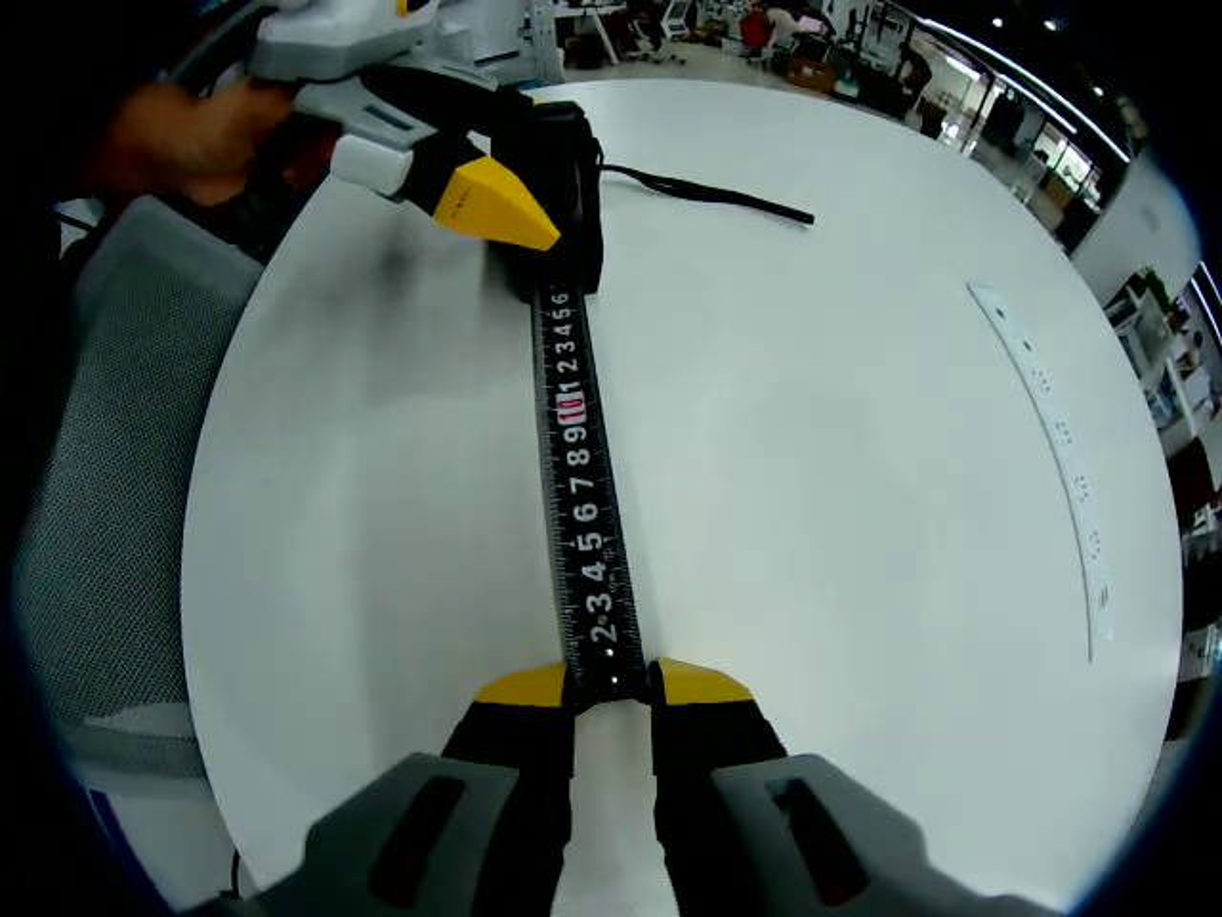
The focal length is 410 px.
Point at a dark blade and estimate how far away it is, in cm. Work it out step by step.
Location: (581, 499)
Edge pixels: (546, 495), (613, 488)
Size in pixels = sqrt((613 - 546)**2 + (495 - 488)**2) = 67 px
Actual size ~ 2.1 cm
Distance from the camera = focal length * actual size / size in pixels = 410 * 2.1 / 67 = 12.9 cm
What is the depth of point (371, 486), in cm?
14.9
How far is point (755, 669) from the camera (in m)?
0.123
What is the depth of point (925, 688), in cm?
11.3
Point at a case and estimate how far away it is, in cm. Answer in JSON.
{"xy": [558, 182], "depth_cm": 13.0}
